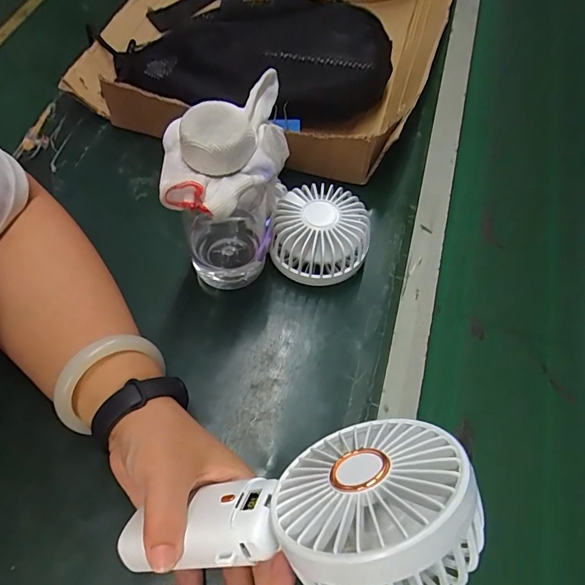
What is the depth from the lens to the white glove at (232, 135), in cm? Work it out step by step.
Opposite edges: (274, 70), (166, 207)
Actual span parallel to the image plane ≈ 11.2 cm
Span in pixels = √((274 - 166)² + (207 - 70)²) = 174 px
Focal length ≈ 430 px
Depth = focal length · actual span / span in pixels = 430 · 11.2 / 174 = 27.7 cm
